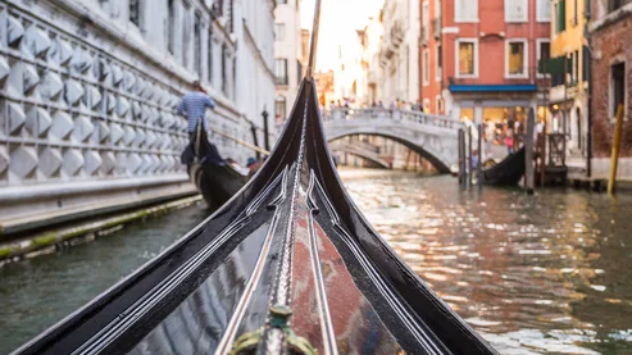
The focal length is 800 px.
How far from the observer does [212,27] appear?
1045 cm

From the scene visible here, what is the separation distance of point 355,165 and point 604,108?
24222mm

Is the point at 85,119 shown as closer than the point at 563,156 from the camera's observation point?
Yes

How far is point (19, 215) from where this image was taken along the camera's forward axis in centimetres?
384

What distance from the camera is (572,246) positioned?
406cm

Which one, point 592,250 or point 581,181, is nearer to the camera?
point 592,250

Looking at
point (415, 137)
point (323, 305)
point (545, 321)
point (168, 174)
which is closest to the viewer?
point (323, 305)

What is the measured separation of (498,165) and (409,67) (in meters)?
12.8

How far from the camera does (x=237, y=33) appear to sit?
1323 cm

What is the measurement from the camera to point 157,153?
7.21 m

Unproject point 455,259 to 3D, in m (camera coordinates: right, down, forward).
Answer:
(0.63, 0.37, 3.63)

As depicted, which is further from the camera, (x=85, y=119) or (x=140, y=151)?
(x=140, y=151)

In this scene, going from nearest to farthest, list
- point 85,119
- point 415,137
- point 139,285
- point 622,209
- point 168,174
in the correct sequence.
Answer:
point 139,285 < point 85,119 < point 622,209 < point 168,174 < point 415,137

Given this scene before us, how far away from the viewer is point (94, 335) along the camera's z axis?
44.6 inches

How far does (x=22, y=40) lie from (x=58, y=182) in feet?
2.82

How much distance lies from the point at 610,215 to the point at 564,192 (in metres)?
3.50

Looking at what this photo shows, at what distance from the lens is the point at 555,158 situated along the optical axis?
11377 millimetres

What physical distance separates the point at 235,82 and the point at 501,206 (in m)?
7.07

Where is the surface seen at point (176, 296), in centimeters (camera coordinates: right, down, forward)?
(-21, 18, 123)

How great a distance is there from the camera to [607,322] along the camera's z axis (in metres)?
2.32

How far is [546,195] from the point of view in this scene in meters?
8.77

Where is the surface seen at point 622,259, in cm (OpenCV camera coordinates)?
(135, 36, 355)

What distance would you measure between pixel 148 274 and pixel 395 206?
231 inches
